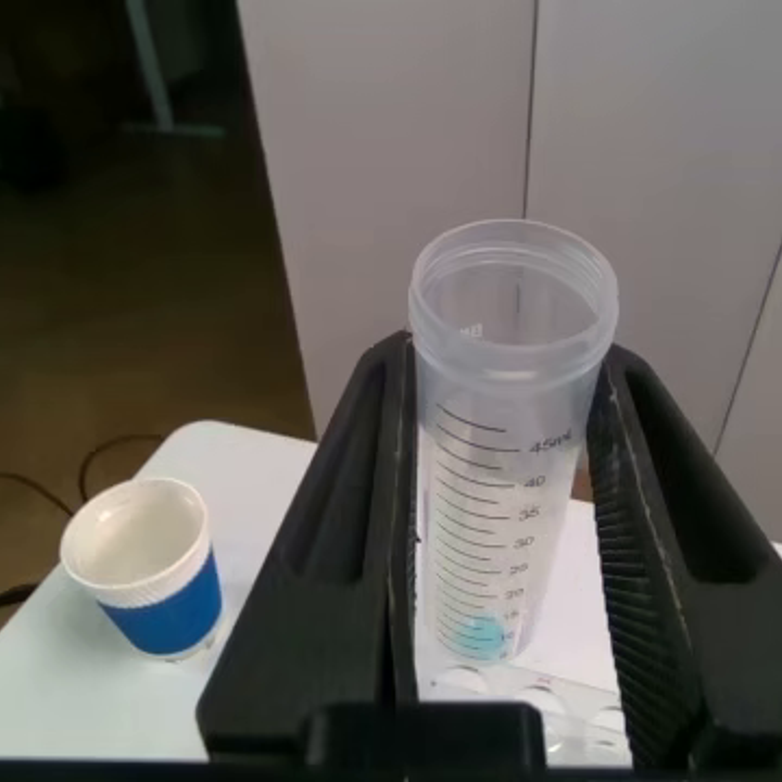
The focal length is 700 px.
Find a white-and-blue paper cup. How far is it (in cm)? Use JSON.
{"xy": [135, 539], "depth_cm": 39.8}
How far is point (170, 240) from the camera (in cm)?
244.8
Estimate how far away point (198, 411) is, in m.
1.773
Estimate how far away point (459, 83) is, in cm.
99.0
